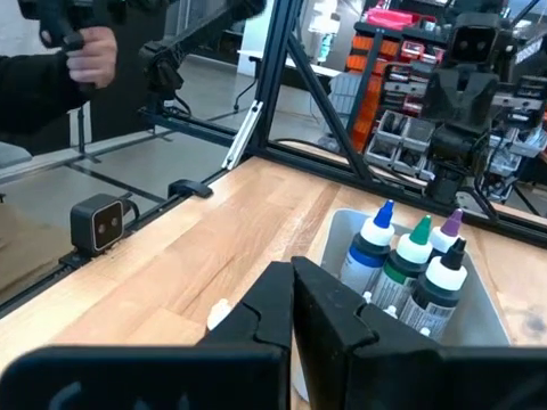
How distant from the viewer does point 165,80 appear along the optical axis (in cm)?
73.6

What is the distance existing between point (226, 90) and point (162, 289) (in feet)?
13.81

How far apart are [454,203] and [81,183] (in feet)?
6.66

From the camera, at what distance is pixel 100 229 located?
0.35 m

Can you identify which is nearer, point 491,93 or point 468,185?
point 491,93

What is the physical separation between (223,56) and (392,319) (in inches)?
197.89

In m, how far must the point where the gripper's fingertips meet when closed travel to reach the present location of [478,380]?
0.07

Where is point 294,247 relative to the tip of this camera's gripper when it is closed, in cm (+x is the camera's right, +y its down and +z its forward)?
(2.1, 3.4, 35.5)

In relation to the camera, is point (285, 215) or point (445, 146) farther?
point (445, 146)

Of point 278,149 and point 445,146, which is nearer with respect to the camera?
point 445,146

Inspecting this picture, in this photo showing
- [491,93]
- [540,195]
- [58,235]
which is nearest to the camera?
[491,93]

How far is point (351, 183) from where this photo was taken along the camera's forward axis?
701 mm

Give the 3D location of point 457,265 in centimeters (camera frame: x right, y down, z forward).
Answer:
(14.7, 4.9, 30.3)

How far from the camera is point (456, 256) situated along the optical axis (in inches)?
11.92

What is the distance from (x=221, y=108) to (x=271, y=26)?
3.03 meters

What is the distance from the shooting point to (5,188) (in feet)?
6.17

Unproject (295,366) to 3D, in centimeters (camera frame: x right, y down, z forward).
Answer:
(1.7, 12.9, 29.5)

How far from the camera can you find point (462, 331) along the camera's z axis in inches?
12.47

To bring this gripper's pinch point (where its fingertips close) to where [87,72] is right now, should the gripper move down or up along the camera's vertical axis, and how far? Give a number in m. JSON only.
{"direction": "up", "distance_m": 0.202}

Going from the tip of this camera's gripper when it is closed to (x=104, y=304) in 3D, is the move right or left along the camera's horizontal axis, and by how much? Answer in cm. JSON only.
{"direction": "left", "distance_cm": 15.0}

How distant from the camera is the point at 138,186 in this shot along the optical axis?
2.21 m

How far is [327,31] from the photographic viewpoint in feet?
12.63

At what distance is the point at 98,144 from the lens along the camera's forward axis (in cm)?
265.3

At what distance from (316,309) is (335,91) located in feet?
8.92

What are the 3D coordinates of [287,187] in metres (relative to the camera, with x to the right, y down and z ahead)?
(0.023, -0.030, 0.629)

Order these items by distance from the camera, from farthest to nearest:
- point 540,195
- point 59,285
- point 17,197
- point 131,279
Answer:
point 540,195 → point 17,197 → point 131,279 → point 59,285

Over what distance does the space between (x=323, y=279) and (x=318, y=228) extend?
439 millimetres
